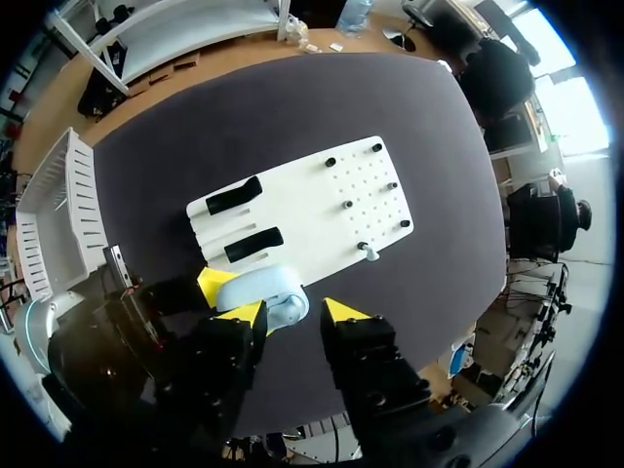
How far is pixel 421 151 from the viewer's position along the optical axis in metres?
0.30

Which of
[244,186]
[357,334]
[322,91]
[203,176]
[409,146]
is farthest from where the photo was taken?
[409,146]

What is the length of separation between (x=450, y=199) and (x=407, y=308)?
8.66 inches

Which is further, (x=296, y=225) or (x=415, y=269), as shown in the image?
(x=415, y=269)

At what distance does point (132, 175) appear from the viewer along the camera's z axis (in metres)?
0.23

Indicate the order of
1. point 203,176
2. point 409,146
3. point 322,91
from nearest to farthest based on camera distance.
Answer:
point 203,176
point 322,91
point 409,146

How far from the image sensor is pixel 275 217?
0.26 meters

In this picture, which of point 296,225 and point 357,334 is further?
point 296,225

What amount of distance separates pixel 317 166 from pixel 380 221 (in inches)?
4.71

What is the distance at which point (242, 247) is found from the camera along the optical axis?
23.0 centimetres

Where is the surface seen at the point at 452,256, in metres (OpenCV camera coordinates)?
(0.297, 0.058, 0.319)

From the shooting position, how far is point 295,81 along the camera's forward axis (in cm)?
26.4

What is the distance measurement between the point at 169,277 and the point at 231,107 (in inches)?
10.19

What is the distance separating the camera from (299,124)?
26.7 cm

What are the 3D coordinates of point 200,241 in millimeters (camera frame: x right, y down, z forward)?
(-127, 18, 242)

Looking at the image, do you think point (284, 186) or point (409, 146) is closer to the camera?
point (284, 186)

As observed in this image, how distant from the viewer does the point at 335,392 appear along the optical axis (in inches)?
11.38

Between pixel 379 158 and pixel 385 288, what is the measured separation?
0.653 ft

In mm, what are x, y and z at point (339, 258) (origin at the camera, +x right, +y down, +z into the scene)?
(54, 42, 273)

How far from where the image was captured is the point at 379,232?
0.927 ft

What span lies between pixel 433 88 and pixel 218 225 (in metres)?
0.51

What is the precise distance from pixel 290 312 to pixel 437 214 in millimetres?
330

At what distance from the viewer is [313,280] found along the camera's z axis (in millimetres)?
269
